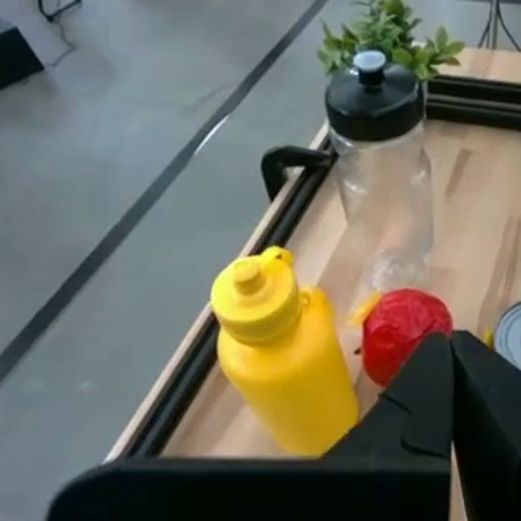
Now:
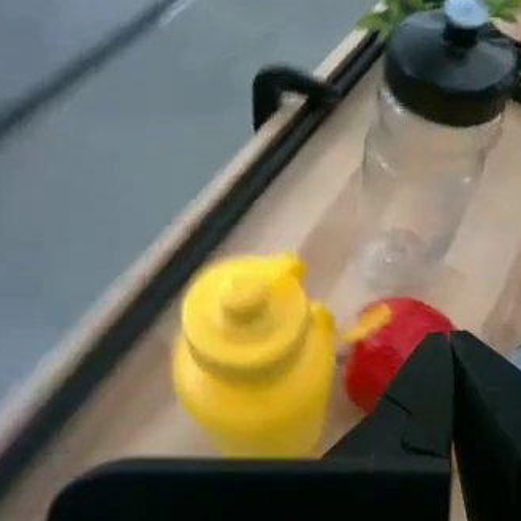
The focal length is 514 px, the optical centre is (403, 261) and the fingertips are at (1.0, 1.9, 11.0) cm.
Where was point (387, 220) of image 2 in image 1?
[383, 243]
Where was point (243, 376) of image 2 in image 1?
[257, 332]
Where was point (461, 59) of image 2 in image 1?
[378, 92]
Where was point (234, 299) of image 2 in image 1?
[239, 275]
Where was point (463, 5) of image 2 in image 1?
[367, 57]
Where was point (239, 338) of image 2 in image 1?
[248, 303]
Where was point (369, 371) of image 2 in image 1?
[375, 347]
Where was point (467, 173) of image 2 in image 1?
[416, 172]
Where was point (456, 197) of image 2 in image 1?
[415, 197]
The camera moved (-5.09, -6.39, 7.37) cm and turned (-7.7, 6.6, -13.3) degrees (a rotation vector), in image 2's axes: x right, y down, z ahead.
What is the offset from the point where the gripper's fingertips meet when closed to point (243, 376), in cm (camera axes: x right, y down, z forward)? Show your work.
In image 1: (257, 332)
Lens distortion: small
Corrected for the turn = (257, 332) rotated by (7.7, -6.6, 13.3) degrees = (187, 221)
Disparity in y = 221 − 376 = -155 px
Pixels from centre = 221 − 261 = -40 px
Depth = (focal length × move down − pixels from centre × move ahead) ÷ disparity = (514 × (-6.39) − (-40) × 7.37) ÷ (-155) = (-3284.46 − (-294.8)) ÷ (-155) = -2989.66 ÷ (-155) = 19.3 cm
Right of the camera = (x − centre x) × depth ÷ focal length = (243 − 403) × 19.3 ÷ 514 = -6.0 cm
Down from the camera = (y − centre y) × depth ÷ focal length = (376 − 261) × 19.3 ÷ 514 = 4.3 cm
Offset = (right, down, depth) − fingertips = (-6.0, 4.3, 19.3) − (1.0, 1.9, 11.0) = (-7.0, 2.4, 8.3) cm
Between the fingers? no
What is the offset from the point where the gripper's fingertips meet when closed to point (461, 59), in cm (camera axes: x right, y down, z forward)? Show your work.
In image 1: (378, 92)
Lens distortion: small
Corrected for the turn = (378, 92) rotated by (7.7, -6.6, 13.3) degrees = (366, 2)
Disparity in x = 366 − 461 = -95 px
Pixels from centre = 366 − 403 = -37 px
Depth = (focal length × move right − pixels from centre × move ahead) ÷ disparity = (514 × (-5.09) − (-37) × 7.37) ÷ (-95) = (-2616.26 − (-272.69)) ÷ (-95) = -2343.57 ÷ (-95) = 24.7 cm
Right of the camera = (x − centre x) × depth ÷ focal length = (461 − 403) × 24.7 ÷ 514 = 2.8 cm
Down from the camera = (y − centre y) × depth ÷ focal length = (59 − 261) × 24.7 ÷ 514 = -9.7 cm
Offset = (right, down, depth) − fingertips = (2.8, -9.7, 24.7) − (1.0, 1.9, 11.0) = (1.8, -11.6, 13.7) cm
Between the fingers? no
